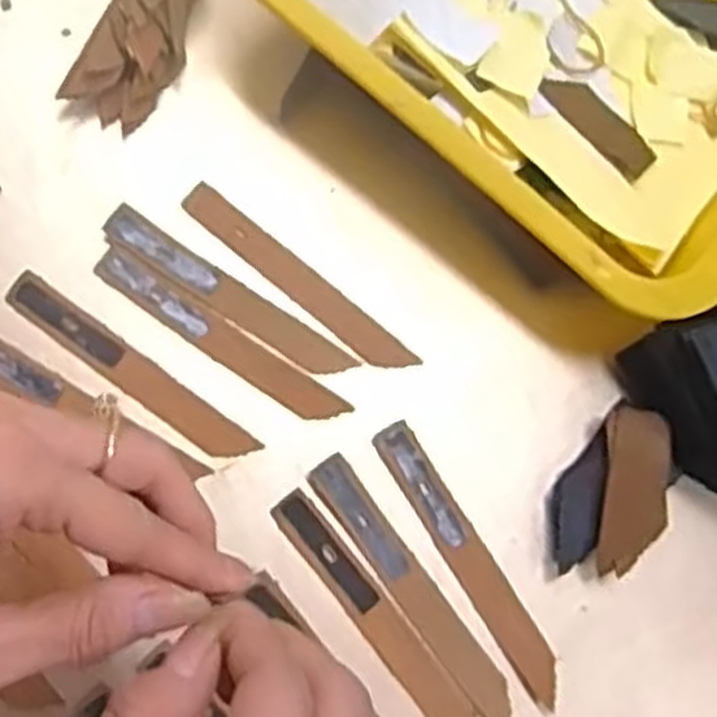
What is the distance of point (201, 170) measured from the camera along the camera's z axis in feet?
1.43

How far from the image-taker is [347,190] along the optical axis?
0.45m

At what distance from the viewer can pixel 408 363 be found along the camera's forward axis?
432 mm

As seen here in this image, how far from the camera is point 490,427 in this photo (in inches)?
16.96

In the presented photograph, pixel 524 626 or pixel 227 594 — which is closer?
pixel 227 594

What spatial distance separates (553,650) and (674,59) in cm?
26.6

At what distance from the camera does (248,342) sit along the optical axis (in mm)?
421

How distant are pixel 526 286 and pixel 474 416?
0.221 ft

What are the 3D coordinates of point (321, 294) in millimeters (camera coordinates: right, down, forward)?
(-17, -29, 433)

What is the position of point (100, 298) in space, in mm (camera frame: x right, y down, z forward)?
(-113, -27, 412)

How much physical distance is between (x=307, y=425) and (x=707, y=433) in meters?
0.16

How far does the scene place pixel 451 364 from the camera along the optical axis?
0.43 metres

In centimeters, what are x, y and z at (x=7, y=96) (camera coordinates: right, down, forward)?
(-16.2, -12.1, 42.5)

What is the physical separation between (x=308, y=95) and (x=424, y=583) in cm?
22.3

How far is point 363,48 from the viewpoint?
0.39 metres

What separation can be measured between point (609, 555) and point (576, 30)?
0.749ft

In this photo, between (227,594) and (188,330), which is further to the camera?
(188,330)

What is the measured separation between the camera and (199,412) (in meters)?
0.41

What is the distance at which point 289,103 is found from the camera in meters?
0.45

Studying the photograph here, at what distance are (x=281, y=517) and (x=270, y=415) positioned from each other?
43 millimetres
